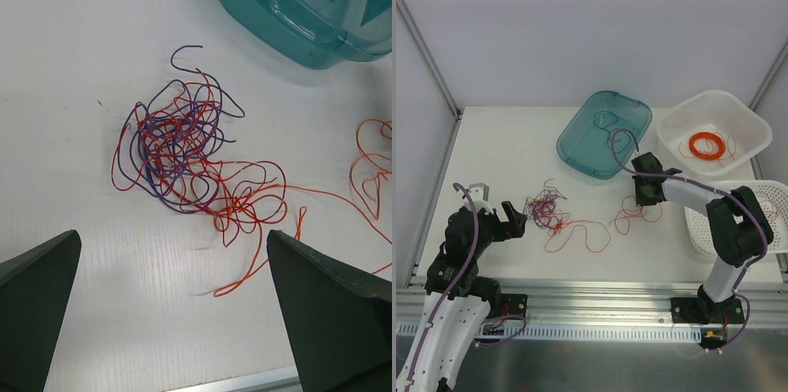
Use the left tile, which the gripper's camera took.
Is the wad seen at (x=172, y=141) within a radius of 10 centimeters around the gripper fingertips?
No

